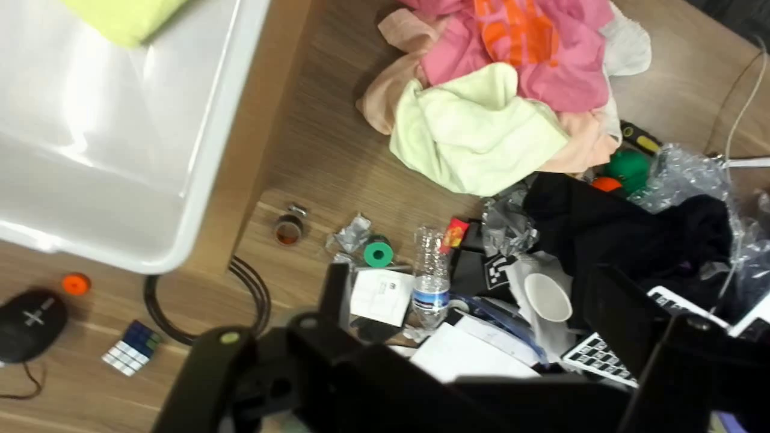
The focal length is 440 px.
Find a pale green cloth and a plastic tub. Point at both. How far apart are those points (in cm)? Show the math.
Pale green cloth: pixel (477, 136), depth ≈ 60.3 cm
Plastic tub: pixel (116, 113), depth ≈ 39.6 cm
Offset in the image plane ≈ 36.6 cm
Depth offset = 60.3 - 39.6 = 20.7 cm
Total distance = √(offset in the image plane² + depth offset²) = √(36.6² + 20.7²) = 42.0 cm
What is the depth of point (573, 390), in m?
0.093
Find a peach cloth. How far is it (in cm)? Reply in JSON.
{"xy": [410, 29], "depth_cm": 61.4}
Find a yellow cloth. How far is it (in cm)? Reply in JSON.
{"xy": [127, 20], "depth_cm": 35.3}
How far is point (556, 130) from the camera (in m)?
0.630
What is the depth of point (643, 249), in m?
0.650
